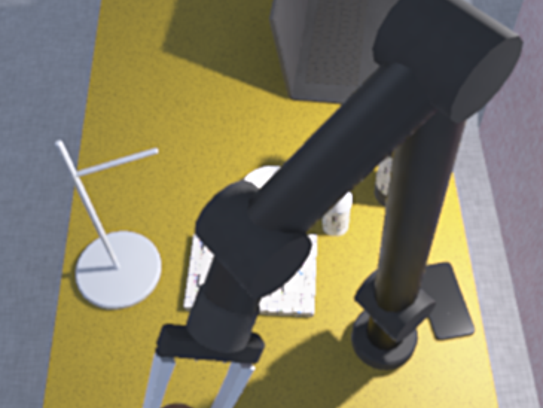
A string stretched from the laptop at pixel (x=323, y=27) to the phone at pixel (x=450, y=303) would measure 0.71 metres.
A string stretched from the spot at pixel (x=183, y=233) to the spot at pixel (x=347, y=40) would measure 0.59 metres.
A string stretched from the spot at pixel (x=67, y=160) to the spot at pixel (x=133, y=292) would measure 0.34 metres.
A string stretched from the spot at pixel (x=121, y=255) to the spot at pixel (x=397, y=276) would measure 0.58 metres.
